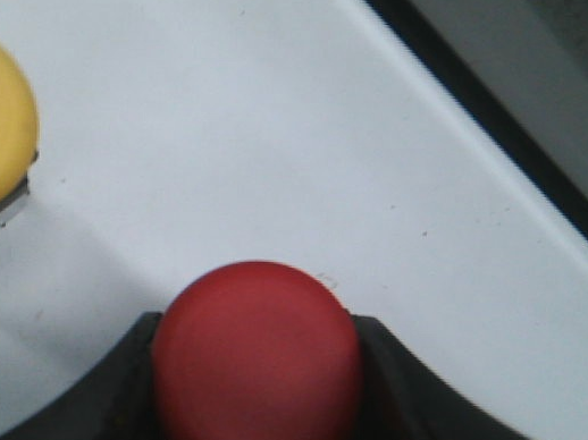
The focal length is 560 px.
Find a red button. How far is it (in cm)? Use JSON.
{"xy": [257, 358], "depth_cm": 10.1}
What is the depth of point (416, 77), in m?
0.261
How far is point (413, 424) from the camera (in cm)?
8.0
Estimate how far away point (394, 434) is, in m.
0.087
